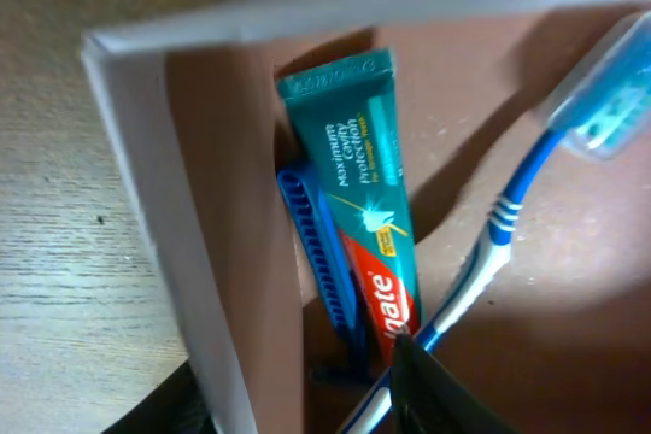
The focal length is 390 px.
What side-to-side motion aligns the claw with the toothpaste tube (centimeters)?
Right by 0.8 centimeters
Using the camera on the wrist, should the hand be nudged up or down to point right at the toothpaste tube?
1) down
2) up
2) up
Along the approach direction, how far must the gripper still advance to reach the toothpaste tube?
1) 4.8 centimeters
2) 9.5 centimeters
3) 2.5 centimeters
1) 4.8 centimeters
